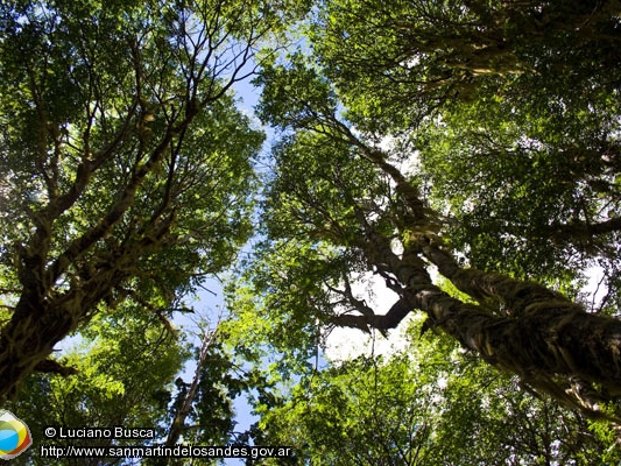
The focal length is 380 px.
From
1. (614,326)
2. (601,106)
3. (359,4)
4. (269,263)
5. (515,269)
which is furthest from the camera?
(269,263)

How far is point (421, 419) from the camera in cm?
838

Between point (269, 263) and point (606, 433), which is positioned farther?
point (269, 263)

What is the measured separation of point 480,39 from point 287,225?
21.7 ft

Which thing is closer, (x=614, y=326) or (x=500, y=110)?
(x=614, y=326)

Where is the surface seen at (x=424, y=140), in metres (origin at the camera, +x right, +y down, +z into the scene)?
(3.39, -2.74, 11.00)

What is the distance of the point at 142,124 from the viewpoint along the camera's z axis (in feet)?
21.3

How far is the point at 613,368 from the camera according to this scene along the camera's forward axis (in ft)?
7.99

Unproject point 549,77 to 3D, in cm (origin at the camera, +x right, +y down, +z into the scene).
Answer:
(366, -238, 561)

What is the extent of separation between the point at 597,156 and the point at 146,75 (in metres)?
8.84

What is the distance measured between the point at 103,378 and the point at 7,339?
8136mm

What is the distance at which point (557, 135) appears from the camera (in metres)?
6.74

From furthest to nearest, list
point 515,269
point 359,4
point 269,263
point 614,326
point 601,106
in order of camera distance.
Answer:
point 269,263 → point 359,4 → point 601,106 → point 515,269 → point 614,326

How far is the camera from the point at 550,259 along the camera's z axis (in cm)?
621

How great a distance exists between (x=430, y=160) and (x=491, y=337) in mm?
8075

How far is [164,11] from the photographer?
23.9ft

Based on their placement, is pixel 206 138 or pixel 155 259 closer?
pixel 155 259

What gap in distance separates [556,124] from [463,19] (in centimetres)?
304

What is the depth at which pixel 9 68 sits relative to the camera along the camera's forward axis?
667 centimetres

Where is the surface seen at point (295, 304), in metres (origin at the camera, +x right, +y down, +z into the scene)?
(-0.38, 1.82, 9.56)

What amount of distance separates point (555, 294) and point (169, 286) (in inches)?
284

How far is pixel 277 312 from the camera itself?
10.1m

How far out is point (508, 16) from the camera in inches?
237
